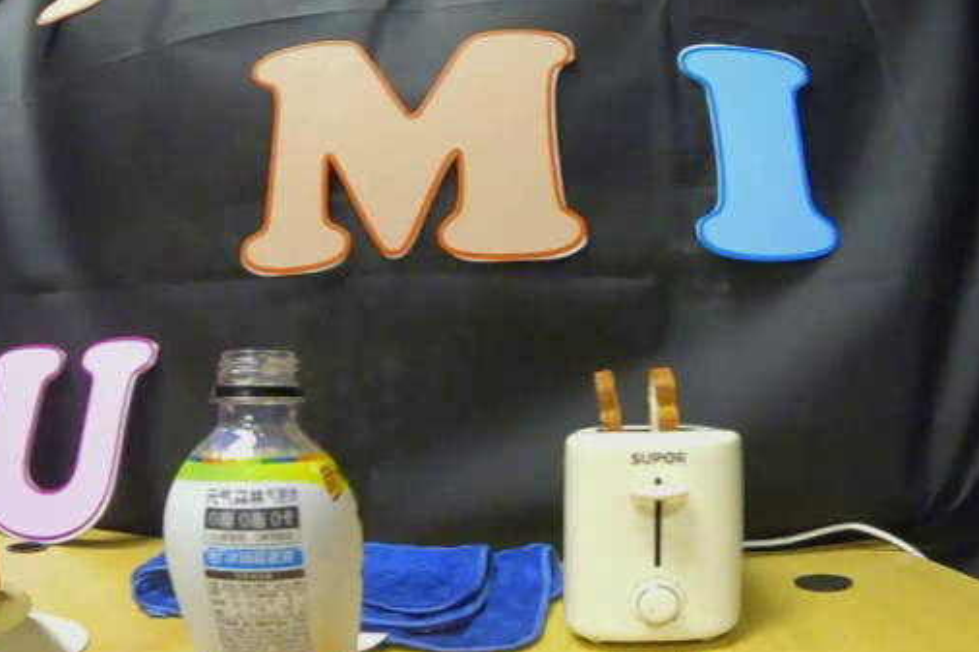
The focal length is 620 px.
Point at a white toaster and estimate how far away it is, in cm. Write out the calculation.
Pixel: (651, 490)
Opposite edges: (563, 533), (741, 533)
Span in the image = 741 - 563 = 178 px
Actual span ≈ 12.4 cm
Distance = focal length * actual span / span in the image = 620 * 12.4 / 178 = 43.2 cm
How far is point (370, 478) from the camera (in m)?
0.67
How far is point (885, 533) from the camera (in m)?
0.63
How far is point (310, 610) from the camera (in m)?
0.17
